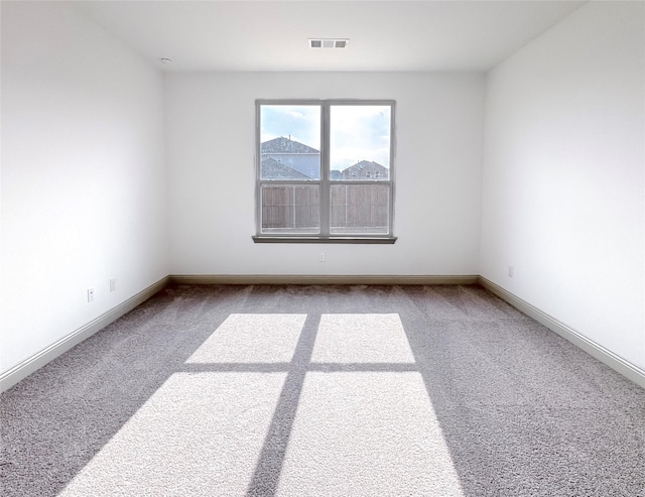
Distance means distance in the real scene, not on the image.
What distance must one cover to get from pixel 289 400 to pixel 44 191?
7.10 ft

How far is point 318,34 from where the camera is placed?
3801 millimetres

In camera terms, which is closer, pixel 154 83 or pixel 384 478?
pixel 384 478

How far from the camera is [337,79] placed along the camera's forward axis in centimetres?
514

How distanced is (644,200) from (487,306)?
2.01m

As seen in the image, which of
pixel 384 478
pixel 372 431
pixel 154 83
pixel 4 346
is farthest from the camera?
pixel 154 83

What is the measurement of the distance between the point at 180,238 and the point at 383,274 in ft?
8.38

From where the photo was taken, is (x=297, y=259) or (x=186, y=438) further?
(x=297, y=259)

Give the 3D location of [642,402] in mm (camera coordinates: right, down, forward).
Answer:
(1799, 867, 2430)

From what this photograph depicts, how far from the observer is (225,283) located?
5395 mm

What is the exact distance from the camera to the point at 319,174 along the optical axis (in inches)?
210

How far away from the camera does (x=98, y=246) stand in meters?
3.64

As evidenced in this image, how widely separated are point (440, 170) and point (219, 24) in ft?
9.77

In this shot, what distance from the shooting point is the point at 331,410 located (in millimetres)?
2330

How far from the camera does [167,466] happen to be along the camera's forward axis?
1856 millimetres

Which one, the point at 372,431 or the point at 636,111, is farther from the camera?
the point at 636,111

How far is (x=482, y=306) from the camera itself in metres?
4.41

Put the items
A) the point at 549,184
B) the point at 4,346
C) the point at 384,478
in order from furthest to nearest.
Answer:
1. the point at 549,184
2. the point at 4,346
3. the point at 384,478

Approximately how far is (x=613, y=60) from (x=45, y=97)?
3820mm

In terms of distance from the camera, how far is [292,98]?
5188mm

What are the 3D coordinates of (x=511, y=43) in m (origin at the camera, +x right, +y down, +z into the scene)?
(1.77, -1.92, 4.06)

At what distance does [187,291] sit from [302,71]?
9.55ft

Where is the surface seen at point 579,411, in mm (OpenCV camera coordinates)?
(1381, 876, 2318)
